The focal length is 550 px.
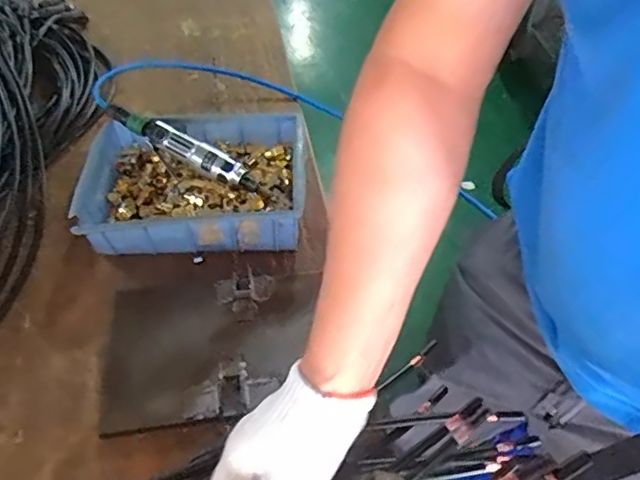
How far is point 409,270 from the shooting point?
0.40 meters

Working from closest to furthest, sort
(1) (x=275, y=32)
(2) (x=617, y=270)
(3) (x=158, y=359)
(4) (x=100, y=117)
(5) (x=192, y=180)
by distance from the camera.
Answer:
1. (2) (x=617, y=270)
2. (3) (x=158, y=359)
3. (5) (x=192, y=180)
4. (4) (x=100, y=117)
5. (1) (x=275, y=32)

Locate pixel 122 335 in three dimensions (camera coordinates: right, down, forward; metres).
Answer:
(-0.239, 0.115, 0.653)

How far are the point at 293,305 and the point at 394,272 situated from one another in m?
0.30

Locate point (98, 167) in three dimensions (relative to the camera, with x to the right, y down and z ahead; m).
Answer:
(-0.318, -0.103, 0.766)

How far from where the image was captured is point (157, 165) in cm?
79.3

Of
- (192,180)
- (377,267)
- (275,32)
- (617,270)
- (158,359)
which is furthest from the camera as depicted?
(275,32)

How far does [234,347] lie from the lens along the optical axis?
0.64 meters

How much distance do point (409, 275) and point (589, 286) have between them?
112mm

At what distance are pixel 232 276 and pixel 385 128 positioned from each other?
0.38 metres

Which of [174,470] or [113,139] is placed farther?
[113,139]

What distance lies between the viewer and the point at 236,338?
645 mm

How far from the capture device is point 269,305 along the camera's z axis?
67.7cm

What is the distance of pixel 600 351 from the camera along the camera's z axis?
1.328 feet

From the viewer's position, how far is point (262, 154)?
0.79 m

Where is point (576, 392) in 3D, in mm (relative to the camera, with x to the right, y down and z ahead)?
(223, 133, 512)

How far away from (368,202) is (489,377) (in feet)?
1.18

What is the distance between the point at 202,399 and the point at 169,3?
975 mm

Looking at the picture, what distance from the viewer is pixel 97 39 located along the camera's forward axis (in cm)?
110.7

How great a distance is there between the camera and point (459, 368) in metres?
0.69

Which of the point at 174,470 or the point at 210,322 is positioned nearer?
the point at 174,470

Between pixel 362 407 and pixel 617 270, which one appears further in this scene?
pixel 362 407

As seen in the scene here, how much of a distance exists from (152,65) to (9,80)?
237mm
